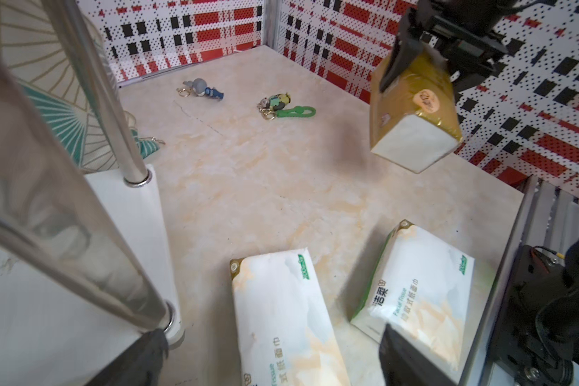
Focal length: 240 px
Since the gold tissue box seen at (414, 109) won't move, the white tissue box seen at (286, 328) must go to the right in the image to meet it.
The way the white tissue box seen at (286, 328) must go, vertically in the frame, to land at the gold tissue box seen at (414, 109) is up.
